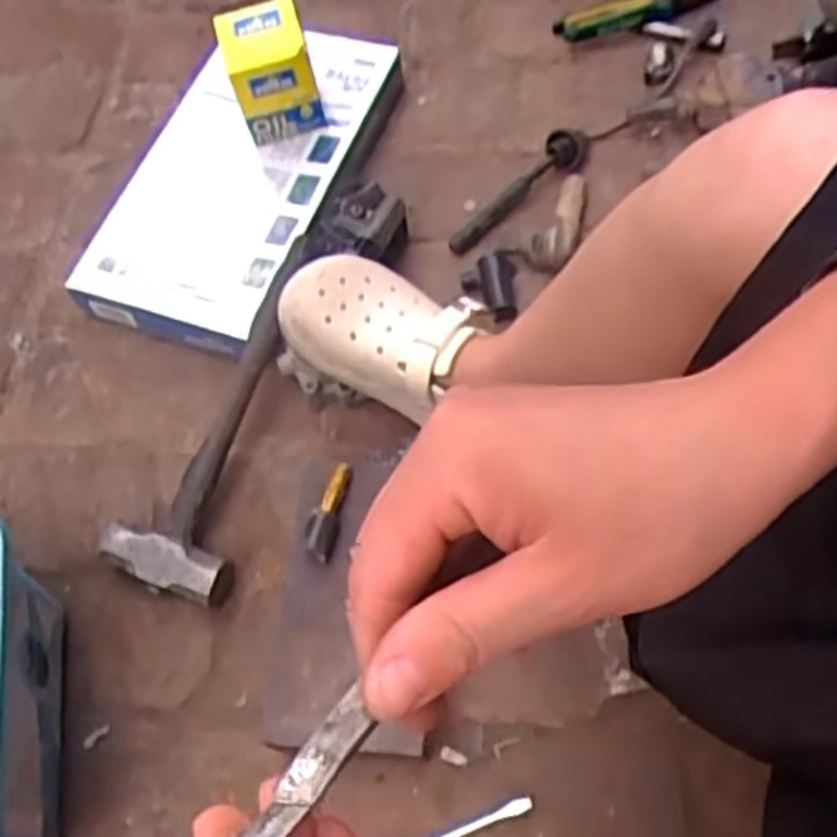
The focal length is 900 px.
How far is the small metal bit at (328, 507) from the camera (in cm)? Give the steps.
Edges: (341, 462), (316, 560)
True size across the view ≈ 8.0 cm
Size in pixels = √((341 − 316)² + (560 − 462)²) = 101 px
Distance = focal length × true size / size in pixels = 900 × 8.0 / 101 = 71.3 cm
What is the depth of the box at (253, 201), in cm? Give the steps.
Edges: (340, 35), (147, 332)
True size across the view ≈ 35.6 cm
Size in pixels = √((340 − 147)² + (332 − 35)²) = 354 px
Distance = focal length × true size / size in pixels = 900 × 35.6 / 354 = 90.5 cm
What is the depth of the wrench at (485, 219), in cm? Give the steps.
Edges: (582, 131), (459, 256)
True size across the view ≈ 17.8 cm
Size in pixels = √((582 − 459)² + (256 − 131)²) = 175 px
Distance = focal length × true size / size in pixels = 900 × 17.8 / 175 = 91.5 cm
